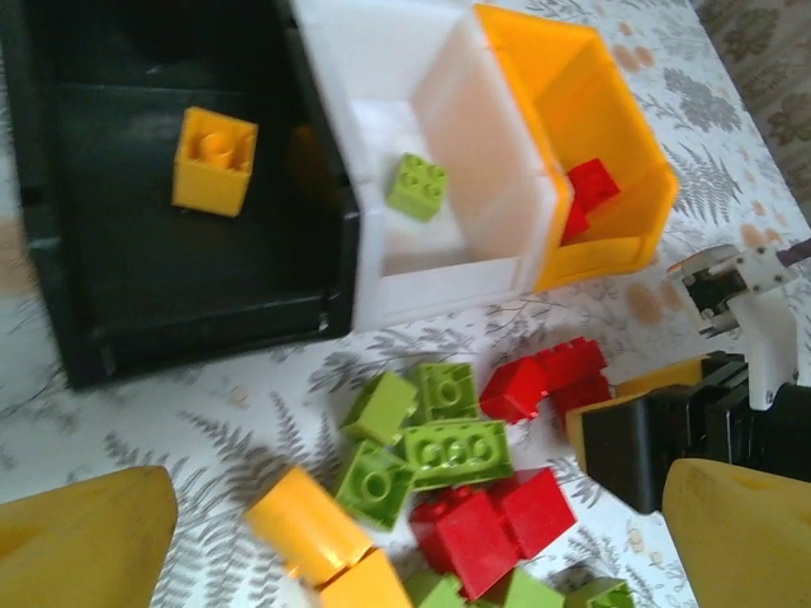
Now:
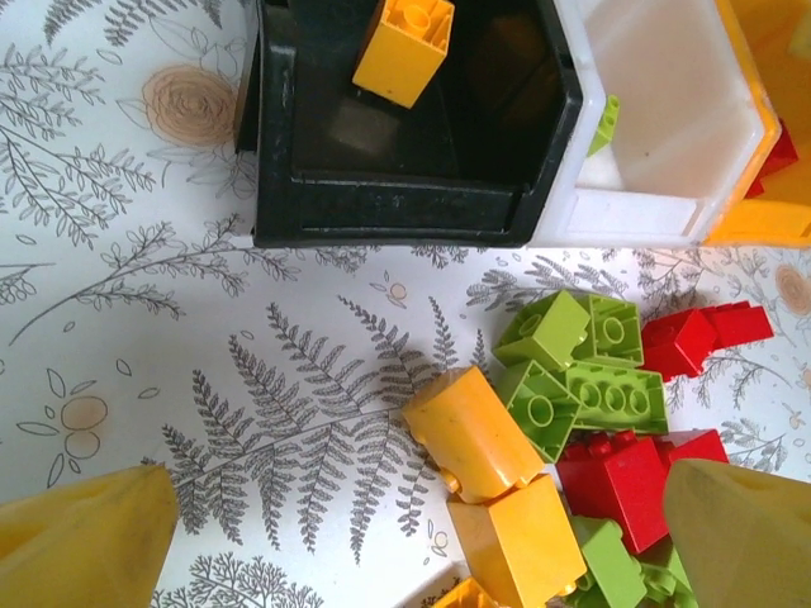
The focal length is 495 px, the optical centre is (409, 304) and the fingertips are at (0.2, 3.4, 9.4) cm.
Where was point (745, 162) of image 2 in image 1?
[547, 223]
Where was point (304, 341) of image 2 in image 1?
[145, 462]
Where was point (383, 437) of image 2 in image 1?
[232, 536]
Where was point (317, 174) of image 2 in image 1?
[113, 327]
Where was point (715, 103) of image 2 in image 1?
[516, 173]
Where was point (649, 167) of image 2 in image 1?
[481, 227]
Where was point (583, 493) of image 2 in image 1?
[430, 550]
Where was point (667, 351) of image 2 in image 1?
[502, 402]
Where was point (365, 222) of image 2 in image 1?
[178, 351]
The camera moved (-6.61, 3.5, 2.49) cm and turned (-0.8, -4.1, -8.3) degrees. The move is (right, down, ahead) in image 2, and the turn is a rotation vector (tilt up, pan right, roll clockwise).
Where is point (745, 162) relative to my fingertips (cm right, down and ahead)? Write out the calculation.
In image 1: (547, 223)
Lens distortion: small
Corrected for the turn = (547, 223) rotated by (0.8, 4.1, 8.3) degrees = (597, 238)
Parallax in x = 597 - 745 = -148 px
Pixels from centre = 597 - 409 = 188 px
Depth = (focal length * move right - pixels from centre * move ahead) / parallax = (495 * (-6.61) - 188 * 2.49) / (-148) = (-3271.95 - 468.12) / (-148) = -3740.07 / (-148) = 25.3 cm
Right of the camera ~ 17.4 cm
Down from the camera ~ -7.4 cm
From the fingertips = (right, down, depth) - fingertips = (17.4, -7.4, 25.3) - (0.2, 3.4, 9.4) = (17.2, -10.8, 15.9) cm
Would the fingertips close on that exact spot? no
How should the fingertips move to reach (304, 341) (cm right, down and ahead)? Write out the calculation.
In image 1: (145, 462)
Lens distortion: small
Corrected for the turn = (145, 462) rotated by (0.8, 4.1, 8.3) degrees = (171, 413)
Parallax in x = 171 - 304 = -133 px
Pixels from centre = 171 - 409 = -238 px
Depth = (focal length * move right - pixels from centre * move ahead) / parallax = (495 * (-6.61) - (-238) * 2.49) / (-133) = (-3271.95 - (-592.62)) / (-133) = -2679.33 / (-133) = 20.1 cm
Right of the camera = (x - centre x) * depth / focal length = (304 - 409) * 20.1 / 495 = -4.3 cm
Down from the camera = (y - centre y) * depth / focal length = (341 - 304) * 20.1 / 495 = 1.5 cm
From the fingertips = (right, down, depth) - fingertips = (-4.3, 1.5, 20.1) - (0.2, 3.4, 9.4) = (-4.5, -1.9, 10.7) cm
Would the fingertips close on that exact spot? no
